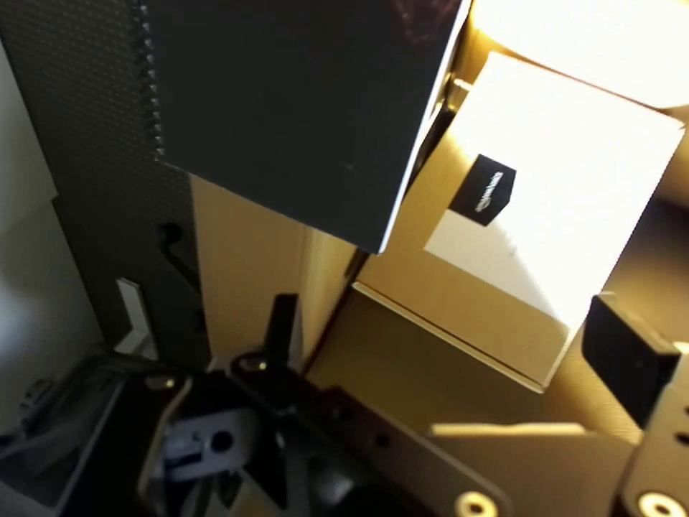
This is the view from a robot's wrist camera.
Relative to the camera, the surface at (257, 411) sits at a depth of 10.6cm.
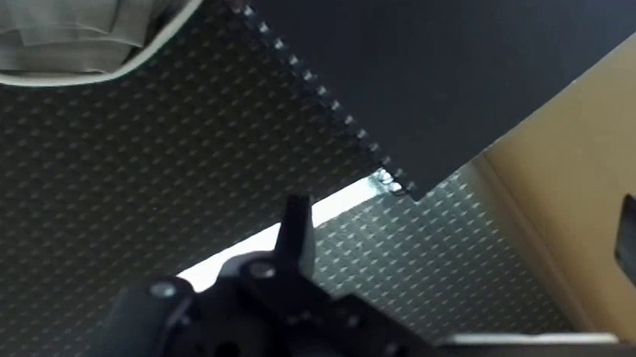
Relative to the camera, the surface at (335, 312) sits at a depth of 9.6cm.
